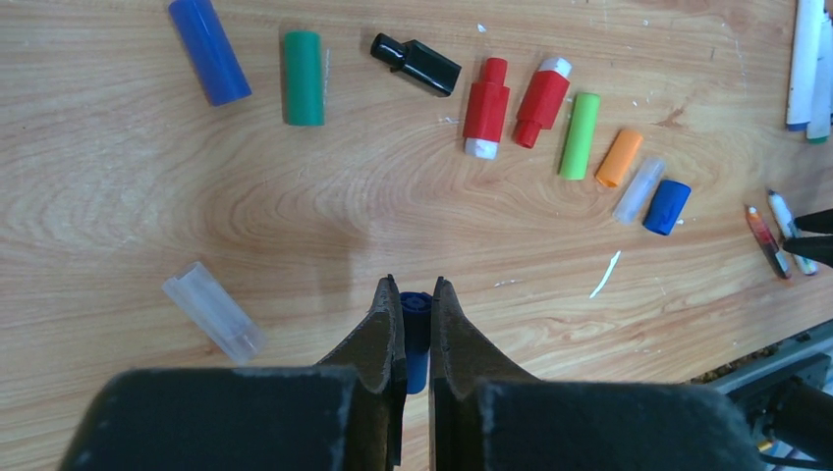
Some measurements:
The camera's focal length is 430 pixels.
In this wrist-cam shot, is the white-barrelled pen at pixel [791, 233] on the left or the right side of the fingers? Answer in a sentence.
For alignment with the white-barrelled pen at pixel [791, 233], the direction of travel is right.
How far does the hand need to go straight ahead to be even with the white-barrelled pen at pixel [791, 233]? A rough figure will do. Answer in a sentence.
To be level with the white-barrelled pen at pixel [791, 233], the gripper must still advance 0.14 m.
